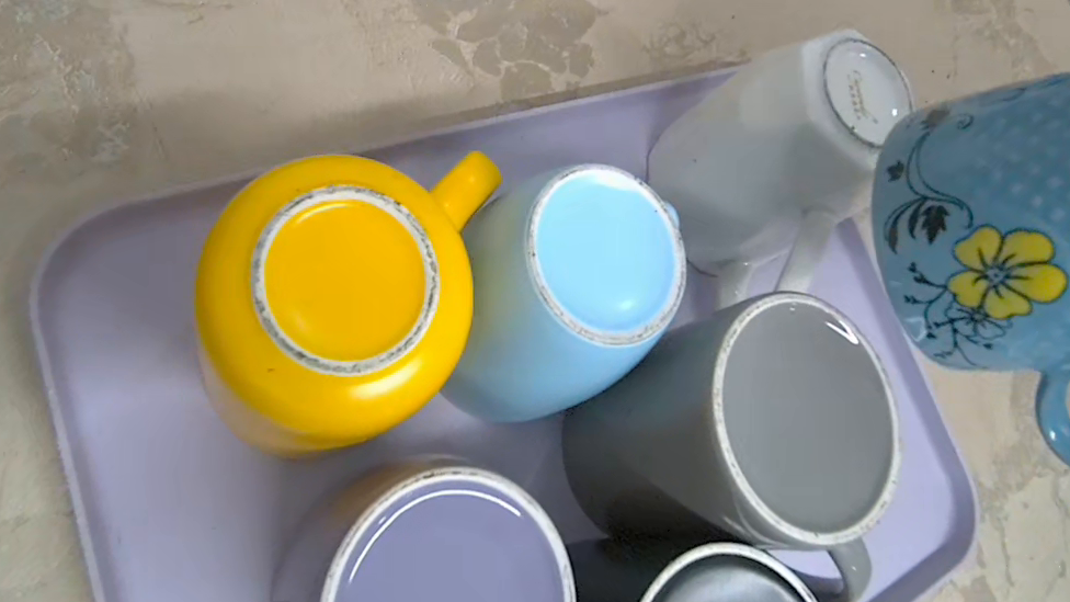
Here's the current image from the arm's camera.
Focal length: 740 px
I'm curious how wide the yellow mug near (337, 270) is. 0.075 metres
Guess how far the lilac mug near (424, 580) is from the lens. 0.205 metres
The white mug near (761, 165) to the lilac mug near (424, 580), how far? 0.199 metres
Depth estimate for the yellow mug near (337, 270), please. 0.209 metres
